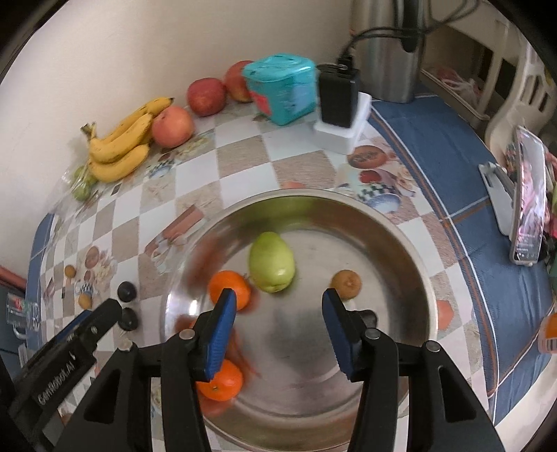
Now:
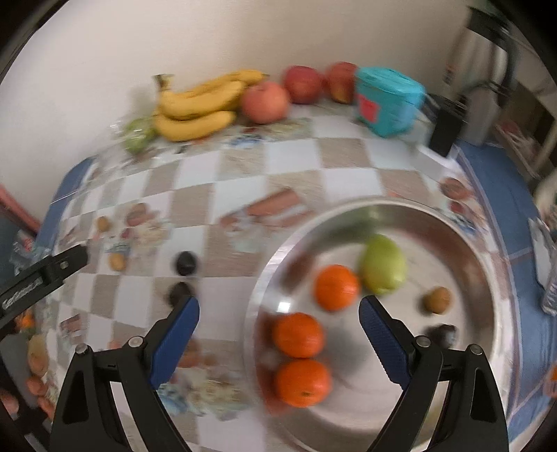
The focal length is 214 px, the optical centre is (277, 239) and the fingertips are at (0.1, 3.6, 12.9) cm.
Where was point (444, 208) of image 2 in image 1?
[353, 182]
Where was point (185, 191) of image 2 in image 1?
[120, 228]
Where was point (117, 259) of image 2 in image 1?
[85, 299]
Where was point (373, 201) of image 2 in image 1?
[252, 200]
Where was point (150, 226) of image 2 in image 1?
[102, 265]
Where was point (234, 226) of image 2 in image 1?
[155, 252]
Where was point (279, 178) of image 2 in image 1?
[185, 199]
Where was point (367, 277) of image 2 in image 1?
[253, 278]
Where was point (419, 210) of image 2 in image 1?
[306, 196]
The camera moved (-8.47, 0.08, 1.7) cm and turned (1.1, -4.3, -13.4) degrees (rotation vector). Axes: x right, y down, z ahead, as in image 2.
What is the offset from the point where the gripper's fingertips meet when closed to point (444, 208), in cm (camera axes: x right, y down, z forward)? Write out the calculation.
Same point in image 1: (353, 182)
Lens distortion: too large to triangulate
Depth: about 19.1 cm
Right of the camera: about 19.4 cm
Down from the camera: about -3.5 cm
Offset = (right, down, depth) - fingertips = (19.4, -3.5, 19.1) - (0.1, 3.6, 12.9) = (19.3, -7.1, 6.2) cm
Would closing now pinch that exact spot? no
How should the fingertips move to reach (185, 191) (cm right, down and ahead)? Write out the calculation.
Same point in image 1: (120, 228)
Lens distortion: too large to triangulate
Depth: about 25.9 cm
Right of the camera: about -12.1 cm
Down from the camera: about -6.4 cm
Offset = (right, down, depth) - fingertips = (-12.1, -6.4, 25.9) - (0.1, 3.6, 12.9) = (-12.2, -10.0, 13.0) cm
Would closing now pinch that exact spot? no
